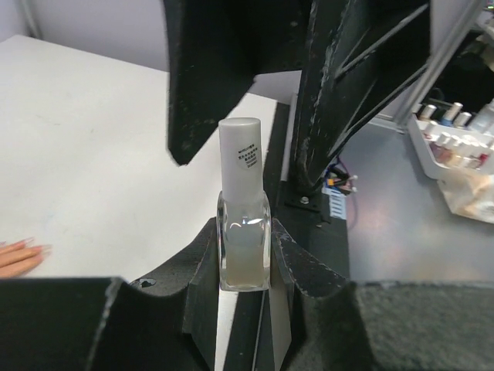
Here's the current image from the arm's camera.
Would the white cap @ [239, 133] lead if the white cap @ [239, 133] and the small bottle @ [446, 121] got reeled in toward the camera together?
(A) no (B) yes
B
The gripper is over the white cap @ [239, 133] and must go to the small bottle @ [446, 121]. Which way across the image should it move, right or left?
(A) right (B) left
A
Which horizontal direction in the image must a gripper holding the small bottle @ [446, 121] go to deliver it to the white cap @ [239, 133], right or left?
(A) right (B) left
B
